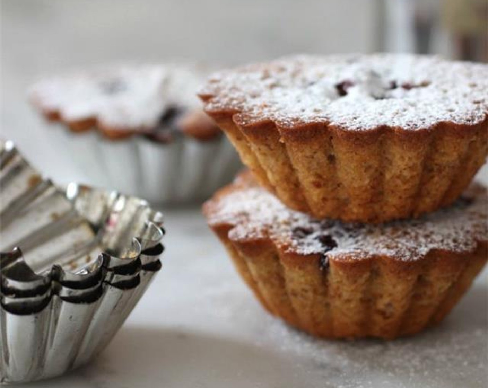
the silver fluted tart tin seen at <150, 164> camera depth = 46 cm
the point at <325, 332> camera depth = 37 cm
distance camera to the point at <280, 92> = 36 cm
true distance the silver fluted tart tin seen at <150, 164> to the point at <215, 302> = 9 cm
